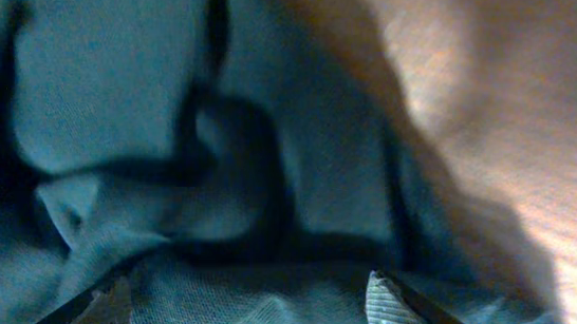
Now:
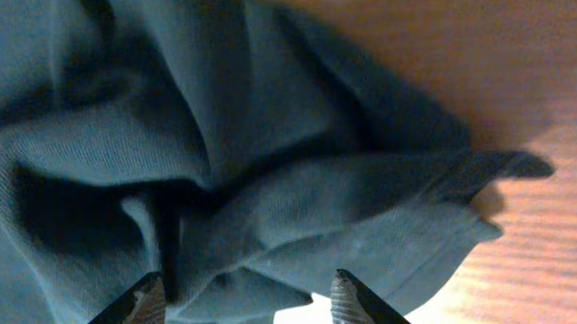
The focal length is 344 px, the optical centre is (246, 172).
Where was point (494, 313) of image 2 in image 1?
out of view
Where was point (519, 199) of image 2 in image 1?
out of view
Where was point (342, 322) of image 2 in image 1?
on the gripper
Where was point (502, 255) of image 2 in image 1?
out of view
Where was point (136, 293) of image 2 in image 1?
on the gripper
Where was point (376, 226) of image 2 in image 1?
out of view
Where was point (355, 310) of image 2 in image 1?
on the gripper
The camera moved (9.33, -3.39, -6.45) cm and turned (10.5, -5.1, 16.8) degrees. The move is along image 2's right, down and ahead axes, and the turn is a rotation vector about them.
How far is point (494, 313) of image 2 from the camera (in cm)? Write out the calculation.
Match in image 1: out of view, so can't triangulate
Depth by eye ≈ 14.1 cm
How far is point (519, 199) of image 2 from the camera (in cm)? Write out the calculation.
Match in image 1: out of view, so can't triangulate
Depth by eye ≈ 12.1 cm
